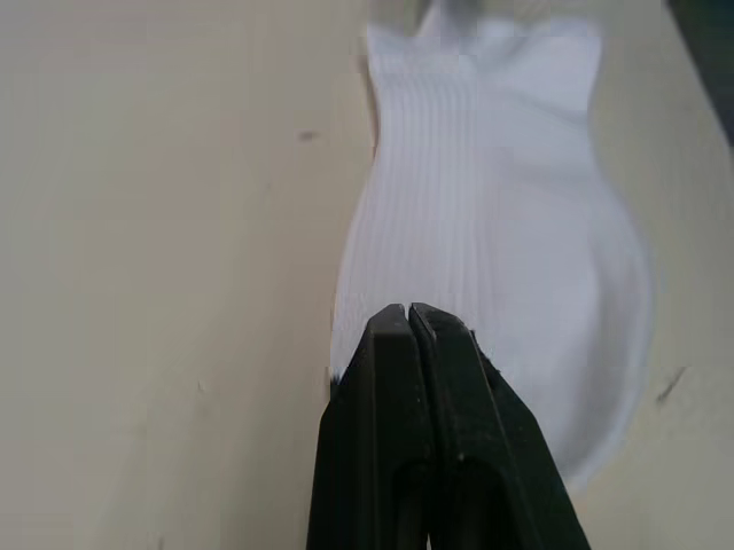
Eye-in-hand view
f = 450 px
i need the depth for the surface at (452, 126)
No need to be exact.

16cm

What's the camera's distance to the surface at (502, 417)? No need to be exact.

6cm

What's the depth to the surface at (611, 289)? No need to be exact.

12cm

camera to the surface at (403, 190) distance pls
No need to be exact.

14cm

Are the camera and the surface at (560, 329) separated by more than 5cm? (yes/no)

yes

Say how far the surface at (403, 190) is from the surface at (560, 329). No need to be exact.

6cm

